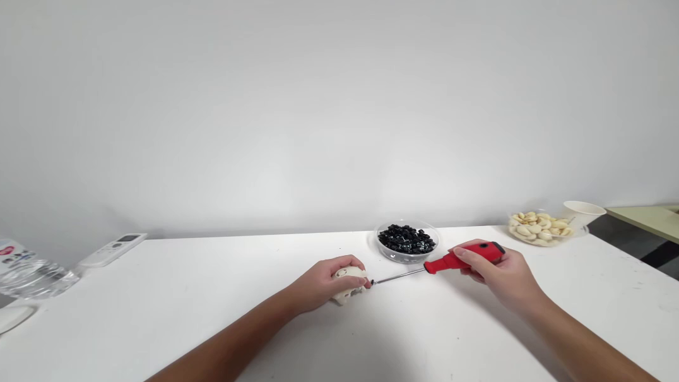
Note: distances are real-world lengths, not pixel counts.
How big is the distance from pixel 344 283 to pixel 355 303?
0.293ft

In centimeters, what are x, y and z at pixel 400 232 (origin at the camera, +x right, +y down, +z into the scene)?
(13.9, 12.7, 43.5)

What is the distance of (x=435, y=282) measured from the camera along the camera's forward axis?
345mm

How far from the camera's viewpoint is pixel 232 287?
1.232ft

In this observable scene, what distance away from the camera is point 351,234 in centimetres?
49.3

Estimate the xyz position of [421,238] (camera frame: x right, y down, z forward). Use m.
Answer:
(0.179, 0.137, 0.417)

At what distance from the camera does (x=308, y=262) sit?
422 mm

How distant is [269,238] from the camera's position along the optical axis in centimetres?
50.4

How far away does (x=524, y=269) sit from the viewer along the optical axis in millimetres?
247

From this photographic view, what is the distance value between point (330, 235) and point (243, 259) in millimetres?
205

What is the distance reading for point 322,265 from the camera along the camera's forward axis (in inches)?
12.95

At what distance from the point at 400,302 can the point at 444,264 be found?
0.118 metres

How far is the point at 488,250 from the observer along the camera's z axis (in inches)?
10.21

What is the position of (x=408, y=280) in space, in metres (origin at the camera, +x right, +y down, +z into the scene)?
(0.130, 0.223, 0.352)

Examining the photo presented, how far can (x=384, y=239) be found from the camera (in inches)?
16.97
